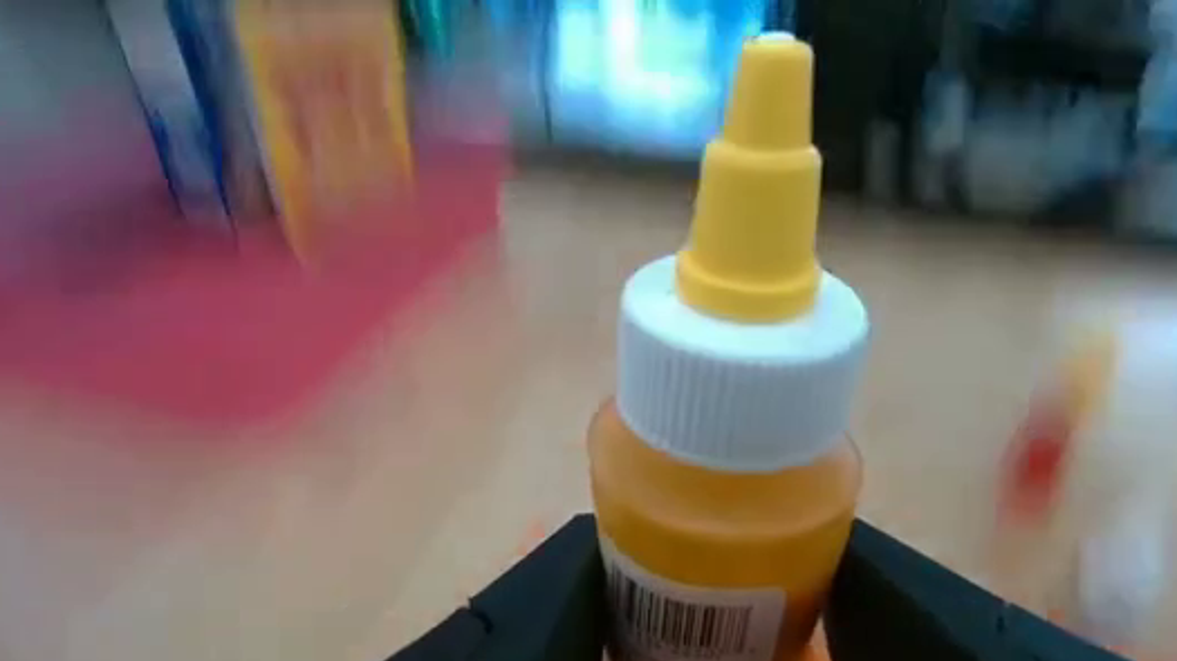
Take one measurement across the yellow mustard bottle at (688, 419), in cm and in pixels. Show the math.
True size ≈ 2.9 cm
Edges: (596, 414), (847, 429)
Apparent size = √((847 - 596)² + (429 - 414)²) = 251 px
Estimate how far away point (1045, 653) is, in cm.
6.4
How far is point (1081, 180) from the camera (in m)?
0.466
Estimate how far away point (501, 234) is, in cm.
40.7
